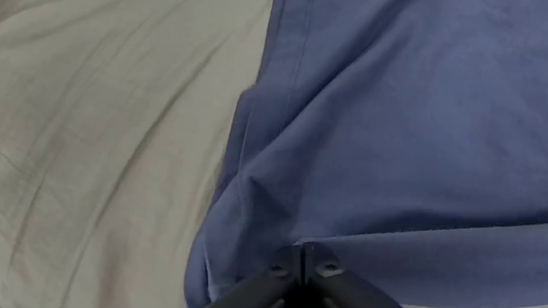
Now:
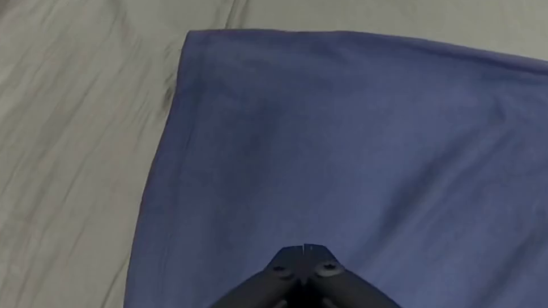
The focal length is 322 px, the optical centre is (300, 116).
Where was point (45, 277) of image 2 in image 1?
[168, 15]
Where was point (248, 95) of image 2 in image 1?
out of view
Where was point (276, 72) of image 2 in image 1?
out of view
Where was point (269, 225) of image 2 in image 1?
out of view
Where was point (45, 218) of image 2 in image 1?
out of view
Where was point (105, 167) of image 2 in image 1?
out of view
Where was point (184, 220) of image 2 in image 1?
out of view
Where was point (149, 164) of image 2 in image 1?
out of view
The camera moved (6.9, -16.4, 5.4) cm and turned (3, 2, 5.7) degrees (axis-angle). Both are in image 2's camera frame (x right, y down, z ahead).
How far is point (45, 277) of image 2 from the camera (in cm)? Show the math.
In image 1: (168, 15)
Lens distortion: too large to triangulate
Depth: about 15.9 cm
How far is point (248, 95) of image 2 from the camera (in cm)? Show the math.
In image 1: out of view, so can't triangulate
Depth: about 23.3 cm
